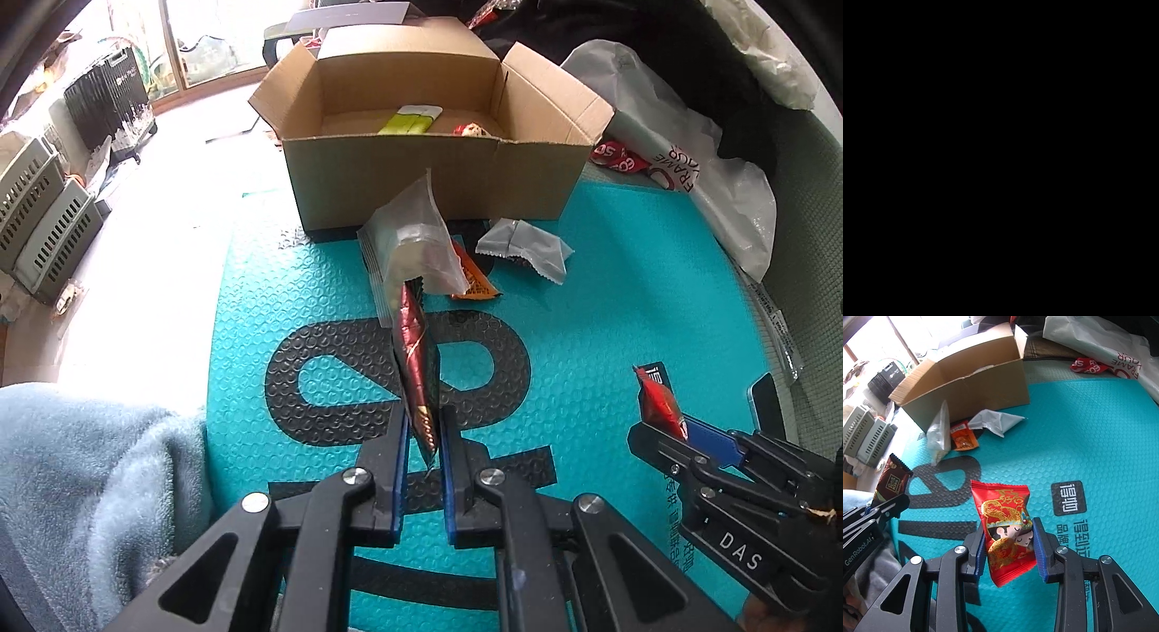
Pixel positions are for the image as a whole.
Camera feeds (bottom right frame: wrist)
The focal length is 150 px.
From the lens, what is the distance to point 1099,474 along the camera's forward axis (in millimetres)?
153

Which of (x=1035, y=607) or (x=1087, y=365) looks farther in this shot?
(x=1087, y=365)

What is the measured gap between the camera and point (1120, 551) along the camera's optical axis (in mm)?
108

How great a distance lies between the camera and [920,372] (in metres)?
0.274

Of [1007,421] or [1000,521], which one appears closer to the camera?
[1000,521]

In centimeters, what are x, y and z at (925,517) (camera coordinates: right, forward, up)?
(-11.7, 20.2, -6.4)

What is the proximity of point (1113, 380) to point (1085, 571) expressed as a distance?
0.352 metres

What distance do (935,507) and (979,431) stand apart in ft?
0.453

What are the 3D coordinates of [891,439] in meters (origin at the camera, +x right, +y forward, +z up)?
(-1.119, 1.197, 0.370)

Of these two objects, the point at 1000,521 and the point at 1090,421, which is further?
the point at 1090,421

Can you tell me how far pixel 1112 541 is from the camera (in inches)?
4.61

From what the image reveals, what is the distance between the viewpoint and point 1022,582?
127 millimetres

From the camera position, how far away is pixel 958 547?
7.9 cm

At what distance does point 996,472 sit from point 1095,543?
0.149m

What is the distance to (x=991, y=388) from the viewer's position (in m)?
0.206

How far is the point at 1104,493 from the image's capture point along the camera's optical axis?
0.143 metres

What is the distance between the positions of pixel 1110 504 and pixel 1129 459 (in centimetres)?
7.4
